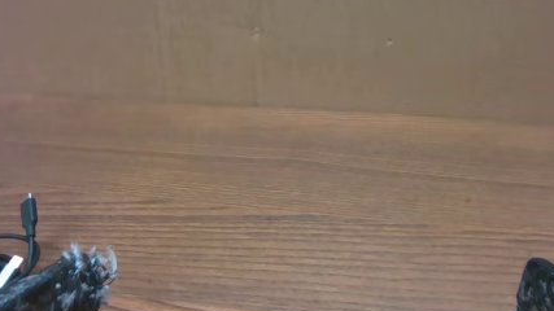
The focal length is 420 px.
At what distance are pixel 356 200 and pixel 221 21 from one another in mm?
339

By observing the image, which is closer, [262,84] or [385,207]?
[385,207]

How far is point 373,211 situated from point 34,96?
0.603m

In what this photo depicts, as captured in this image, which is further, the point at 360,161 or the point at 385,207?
the point at 360,161

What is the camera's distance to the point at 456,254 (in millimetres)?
358

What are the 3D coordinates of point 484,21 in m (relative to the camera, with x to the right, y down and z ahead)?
(0.277, -0.179, 0.526)

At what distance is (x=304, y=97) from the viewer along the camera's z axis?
25.04 inches

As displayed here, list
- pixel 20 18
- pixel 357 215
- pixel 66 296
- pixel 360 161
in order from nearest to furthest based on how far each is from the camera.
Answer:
pixel 66 296
pixel 357 215
pixel 360 161
pixel 20 18

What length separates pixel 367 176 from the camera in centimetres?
47.0

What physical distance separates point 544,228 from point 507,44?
275 mm

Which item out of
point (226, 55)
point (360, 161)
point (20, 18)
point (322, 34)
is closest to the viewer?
point (360, 161)

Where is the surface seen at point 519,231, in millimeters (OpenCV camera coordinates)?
(227, 71, 379)

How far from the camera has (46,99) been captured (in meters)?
0.712

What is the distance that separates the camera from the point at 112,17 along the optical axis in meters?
0.643

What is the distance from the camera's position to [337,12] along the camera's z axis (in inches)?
22.26

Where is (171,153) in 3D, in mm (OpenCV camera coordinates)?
(-129, -3, 537)

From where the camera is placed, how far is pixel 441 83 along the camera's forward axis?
0.579 meters

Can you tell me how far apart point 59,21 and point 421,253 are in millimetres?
625

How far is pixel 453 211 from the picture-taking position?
0.409m

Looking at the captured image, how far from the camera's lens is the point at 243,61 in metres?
0.631

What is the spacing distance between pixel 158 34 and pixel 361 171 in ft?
1.233

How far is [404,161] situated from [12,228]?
1.349 feet
